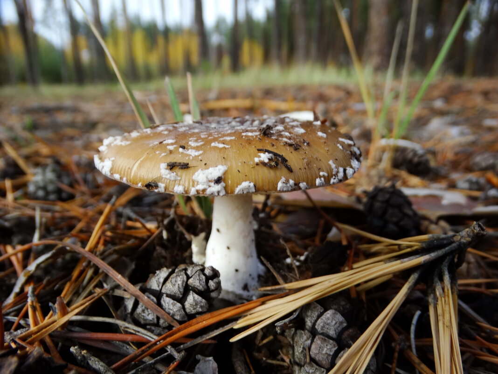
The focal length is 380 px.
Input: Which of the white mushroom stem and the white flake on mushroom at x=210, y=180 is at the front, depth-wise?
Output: white flake on mushroom
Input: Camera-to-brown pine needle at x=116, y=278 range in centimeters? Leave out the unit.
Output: 13.0
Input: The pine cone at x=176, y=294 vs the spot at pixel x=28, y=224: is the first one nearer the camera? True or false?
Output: true
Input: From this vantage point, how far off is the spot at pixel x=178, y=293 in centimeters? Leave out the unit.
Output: 12.2
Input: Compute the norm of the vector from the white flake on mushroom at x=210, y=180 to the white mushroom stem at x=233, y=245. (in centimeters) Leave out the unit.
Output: 4.7
